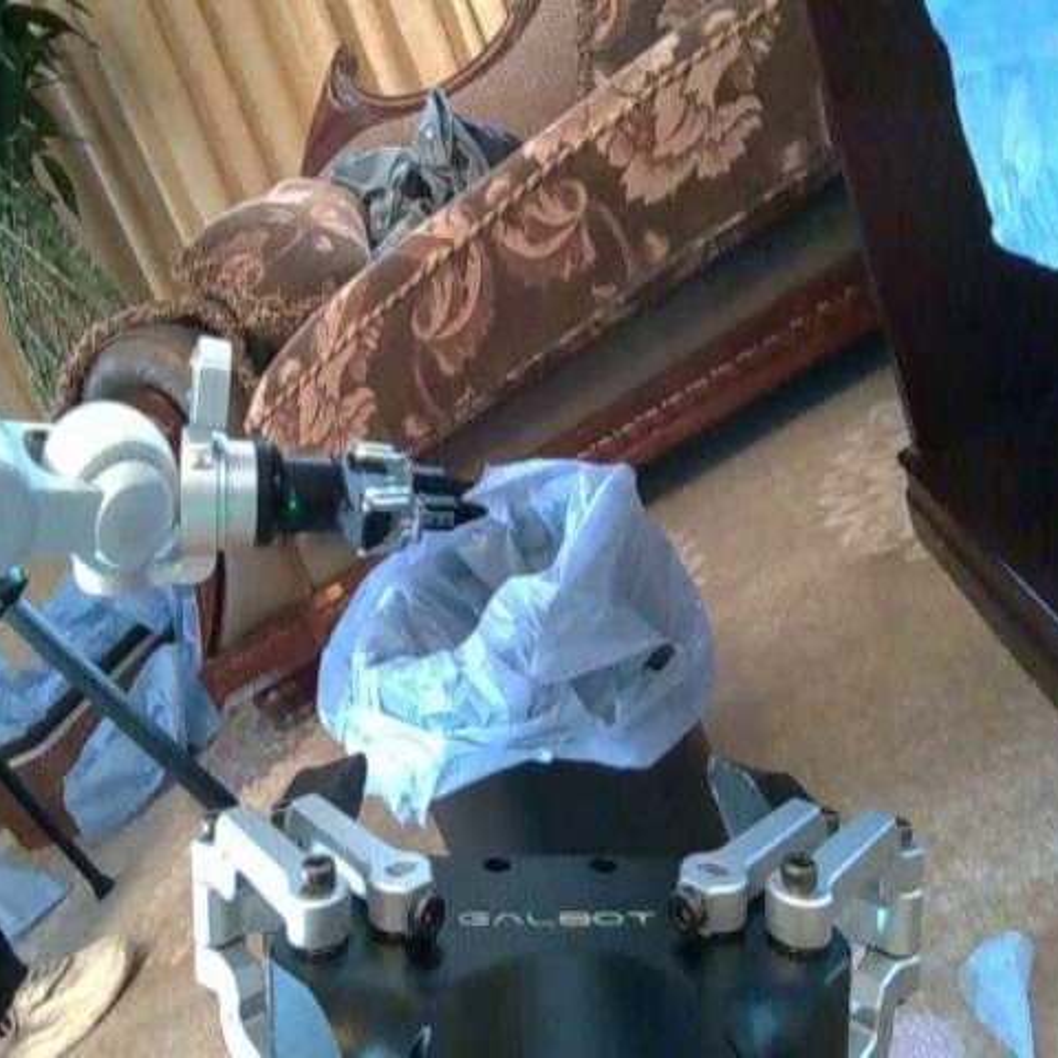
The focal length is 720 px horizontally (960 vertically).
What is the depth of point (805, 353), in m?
1.051
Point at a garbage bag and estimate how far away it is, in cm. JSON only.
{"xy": [536, 633], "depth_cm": 44.0}
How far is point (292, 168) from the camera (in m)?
2.423
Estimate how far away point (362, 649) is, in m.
0.532
